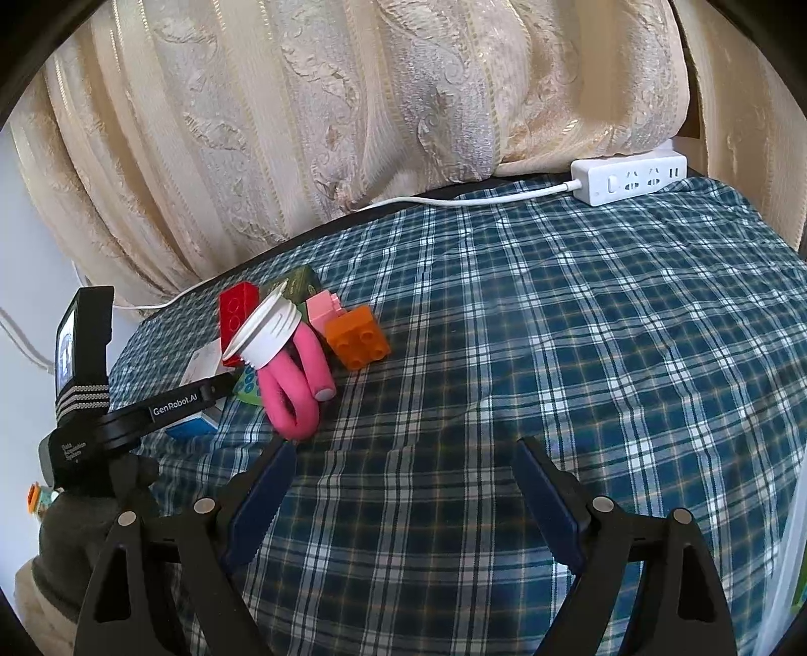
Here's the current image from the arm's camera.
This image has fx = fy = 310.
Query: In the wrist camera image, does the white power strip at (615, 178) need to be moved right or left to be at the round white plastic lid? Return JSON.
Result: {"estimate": "left"}
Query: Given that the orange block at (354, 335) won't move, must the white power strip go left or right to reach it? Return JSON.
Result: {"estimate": "left"}
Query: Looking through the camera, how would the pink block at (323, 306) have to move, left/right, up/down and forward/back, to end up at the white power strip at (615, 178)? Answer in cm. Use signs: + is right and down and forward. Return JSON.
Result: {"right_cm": 27.1, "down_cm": -14.5, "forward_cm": 1.0}
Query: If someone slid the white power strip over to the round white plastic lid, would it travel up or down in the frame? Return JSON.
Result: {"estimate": "down"}
